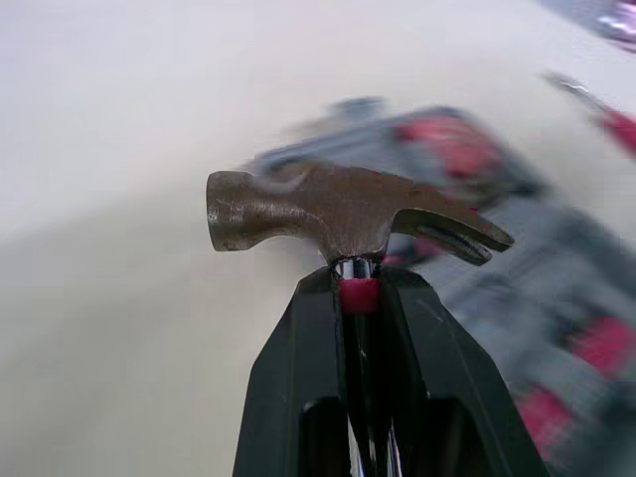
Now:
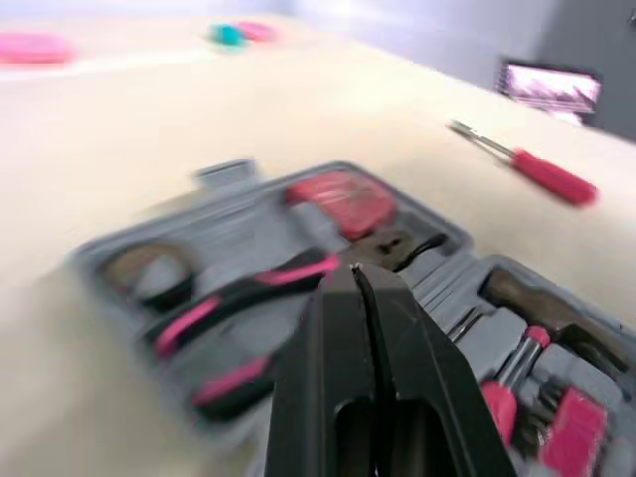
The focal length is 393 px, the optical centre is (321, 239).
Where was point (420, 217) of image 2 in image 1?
[509, 166]
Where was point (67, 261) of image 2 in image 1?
[241, 164]
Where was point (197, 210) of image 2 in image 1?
[333, 136]
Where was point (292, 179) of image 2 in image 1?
[406, 119]
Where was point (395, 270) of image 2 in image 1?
[483, 207]
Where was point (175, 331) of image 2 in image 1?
hidden
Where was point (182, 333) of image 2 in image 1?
hidden
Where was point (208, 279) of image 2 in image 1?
hidden
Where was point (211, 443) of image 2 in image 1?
hidden
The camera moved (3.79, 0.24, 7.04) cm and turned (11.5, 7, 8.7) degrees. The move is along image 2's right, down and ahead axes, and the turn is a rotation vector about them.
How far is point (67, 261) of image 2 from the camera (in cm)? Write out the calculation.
Same point in image 1: (241, 164)
Lens distortion: small
Without the rotation = (241, 164) rotated by (-11.5, -7, -8.7) degrees = (186, 259)
Disparity in x = 186 − 67 = 119 px
Pixels from centre = 186 − 321 = -135 px
Depth = (focal length × move right − pixels from centre × move ahead) / disparity = (393 × 3.79 − (-135) × 7.04) / 119 = (1489.47 − (-950.4)) / 119 = 2439.87 / 119 = 20.5 cm
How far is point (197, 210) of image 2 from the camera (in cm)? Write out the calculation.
Same point in image 1: (333, 136)
Lens distortion: small
Without the rotation = (333, 136) rotated by (-11.5, -7, -8.7) degrees = (276, 220)
Disparity in x = 276 − 197 = 79 px
Pixels from centre = 276 − 321 = -45 px
Depth = (focal length × move right − pixels from centre × move ahead) / disparity = (393 × 3.79 − (-45) × 7.04) / 79 = (1489.47 − (-316.8)) / 79 = 1806.27 / 79 = 22.9 cm
